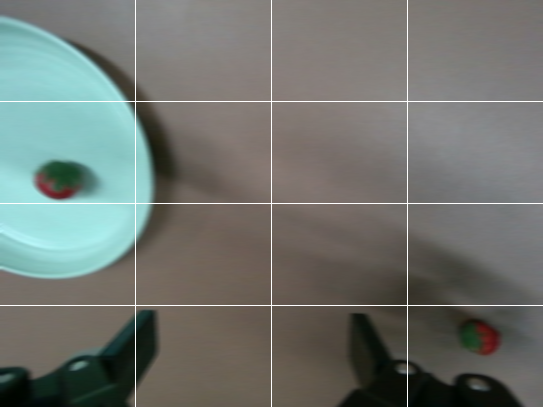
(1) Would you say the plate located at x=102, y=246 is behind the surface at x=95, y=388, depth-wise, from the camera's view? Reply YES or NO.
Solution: YES
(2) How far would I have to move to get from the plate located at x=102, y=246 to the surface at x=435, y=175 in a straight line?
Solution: 0.293 m
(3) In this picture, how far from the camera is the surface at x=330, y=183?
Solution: 0.279 m
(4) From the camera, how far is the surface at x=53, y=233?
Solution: 0.289 m
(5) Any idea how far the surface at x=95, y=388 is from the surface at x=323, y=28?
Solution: 0.247 m
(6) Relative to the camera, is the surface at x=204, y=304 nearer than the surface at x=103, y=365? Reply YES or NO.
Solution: NO
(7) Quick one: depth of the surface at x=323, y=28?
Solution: 0.237 m
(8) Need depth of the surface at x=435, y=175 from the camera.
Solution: 0.277 m
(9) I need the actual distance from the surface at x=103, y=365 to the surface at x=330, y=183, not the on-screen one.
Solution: 0.211 m
